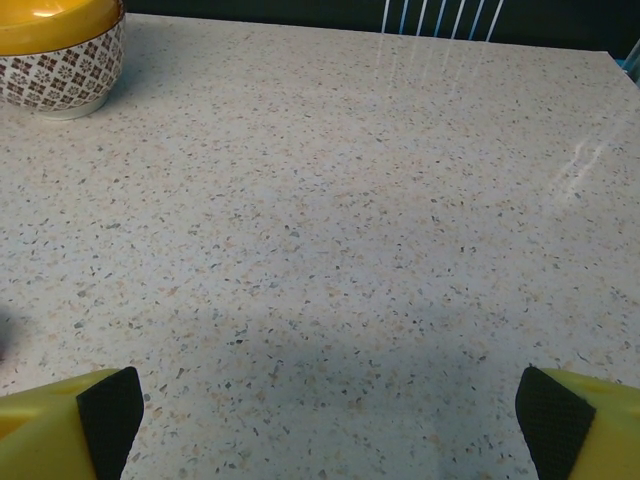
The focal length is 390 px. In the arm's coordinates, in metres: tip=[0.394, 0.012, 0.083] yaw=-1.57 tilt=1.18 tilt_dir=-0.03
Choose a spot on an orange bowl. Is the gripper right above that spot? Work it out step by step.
Orange bowl: at (55, 51)
Where the gripper would land: (313, 461)
Offset right in the picture ≈ -0.153 m
Offset up in the picture ≈ 0.193 m
Picture right, in the arm's axes = (cos(yaw), sin(yaw)) = (cos(-1.57), sin(-1.57)) = (0.001, -1.000)
Picture up, in the arm's axes = (-sin(yaw), cos(yaw)) = (1.000, 0.001)
Move = offset right * picture right + offset up * picture up = -0.153 * (0.001, -1.000) + 0.193 * (1.000, 0.001) = (0.193, 0.153) m
Goal = tip + move = (0.394, 0.012) + (0.193, 0.153) = (0.587, 0.165) m
Length of the move = sqrt(0.193^2 + 0.153^2) = 0.246 m
Lined up (within 0.02 m)? 0.246 >= 0.02, so no
